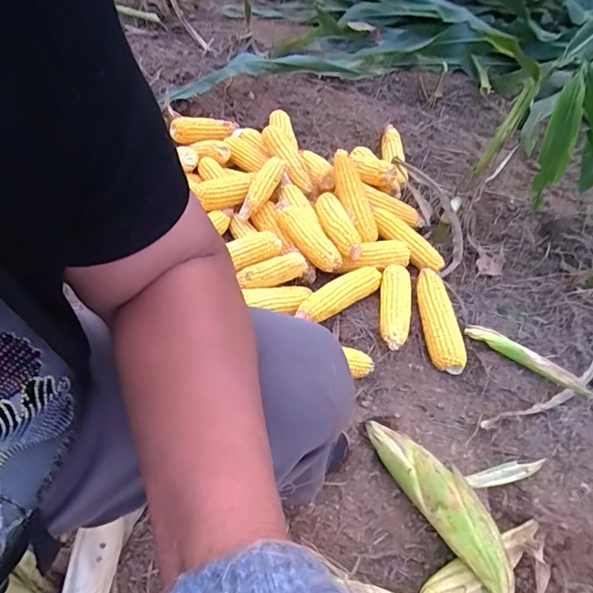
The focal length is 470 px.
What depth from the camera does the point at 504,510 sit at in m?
0.70

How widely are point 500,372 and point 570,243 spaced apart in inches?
15.99

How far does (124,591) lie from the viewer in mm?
610

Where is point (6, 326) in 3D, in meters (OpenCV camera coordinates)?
(-0.134, 0.014, 0.220)

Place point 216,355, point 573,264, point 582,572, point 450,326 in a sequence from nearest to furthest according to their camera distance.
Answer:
point 216,355 → point 582,572 → point 450,326 → point 573,264

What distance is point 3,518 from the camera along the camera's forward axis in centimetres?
27.1

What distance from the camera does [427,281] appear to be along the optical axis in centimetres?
90.4

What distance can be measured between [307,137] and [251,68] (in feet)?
0.78

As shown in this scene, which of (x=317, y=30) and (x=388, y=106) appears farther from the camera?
(x=317, y=30)

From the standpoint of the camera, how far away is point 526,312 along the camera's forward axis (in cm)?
94.2

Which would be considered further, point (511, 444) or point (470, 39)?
point (470, 39)

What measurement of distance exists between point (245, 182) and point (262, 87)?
1.519 ft

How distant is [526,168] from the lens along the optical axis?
1234 mm

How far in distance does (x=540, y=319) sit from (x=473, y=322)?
13.1 centimetres

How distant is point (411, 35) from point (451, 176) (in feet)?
2.27

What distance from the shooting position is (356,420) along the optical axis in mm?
796

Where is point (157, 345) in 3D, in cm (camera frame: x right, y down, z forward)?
(-7.7, 2.7, 26.4)

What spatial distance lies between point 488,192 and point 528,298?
0.33 m

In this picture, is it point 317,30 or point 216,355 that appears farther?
point 317,30

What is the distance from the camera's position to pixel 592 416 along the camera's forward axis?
0.81 m

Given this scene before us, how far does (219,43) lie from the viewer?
1.62m

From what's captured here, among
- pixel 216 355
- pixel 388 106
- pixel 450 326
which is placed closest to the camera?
pixel 216 355

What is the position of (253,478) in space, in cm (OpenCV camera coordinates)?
(-1.9, 8.1, 21.1)
